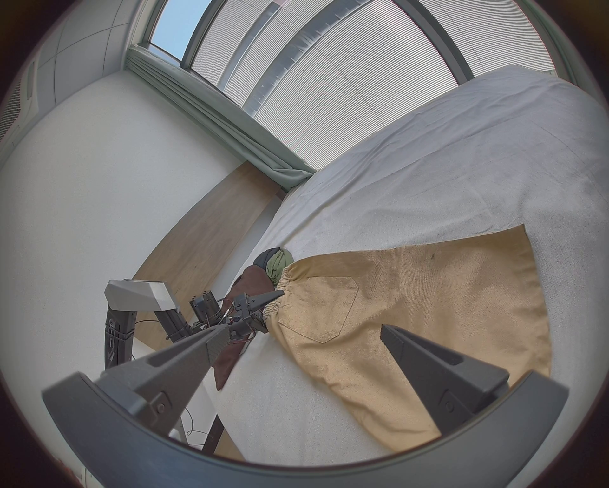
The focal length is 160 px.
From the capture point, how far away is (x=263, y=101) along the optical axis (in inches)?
37.74

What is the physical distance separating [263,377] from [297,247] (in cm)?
41.5

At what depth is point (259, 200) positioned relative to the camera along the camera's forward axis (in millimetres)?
1273

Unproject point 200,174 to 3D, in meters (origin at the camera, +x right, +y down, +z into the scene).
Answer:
(-0.762, -0.516, 1.036)

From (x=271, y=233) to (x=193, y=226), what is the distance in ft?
1.648

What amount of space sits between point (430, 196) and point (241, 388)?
61.2 centimetres

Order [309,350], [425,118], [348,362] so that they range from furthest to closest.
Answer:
[425,118]
[309,350]
[348,362]

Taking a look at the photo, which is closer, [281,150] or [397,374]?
[397,374]

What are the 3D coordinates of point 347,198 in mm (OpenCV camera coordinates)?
(150, -155, 537)

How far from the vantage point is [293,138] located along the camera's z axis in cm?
113.7

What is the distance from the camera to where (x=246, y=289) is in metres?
0.543

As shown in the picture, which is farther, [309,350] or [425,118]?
[425,118]

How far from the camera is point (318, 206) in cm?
64.5

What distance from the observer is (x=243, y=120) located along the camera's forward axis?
101.7cm

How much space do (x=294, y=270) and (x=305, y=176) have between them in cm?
104.2

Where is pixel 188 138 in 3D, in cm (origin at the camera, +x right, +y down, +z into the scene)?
(-94.2, -86.6, 103.0)

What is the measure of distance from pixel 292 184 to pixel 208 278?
0.954 metres

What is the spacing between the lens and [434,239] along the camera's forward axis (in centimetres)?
22.0

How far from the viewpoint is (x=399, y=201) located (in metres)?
0.338

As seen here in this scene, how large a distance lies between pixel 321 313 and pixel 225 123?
1.450 meters

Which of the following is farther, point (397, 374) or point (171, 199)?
point (171, 199)

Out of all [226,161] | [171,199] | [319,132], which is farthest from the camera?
[226,161]

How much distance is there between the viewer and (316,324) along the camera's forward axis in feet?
0.860
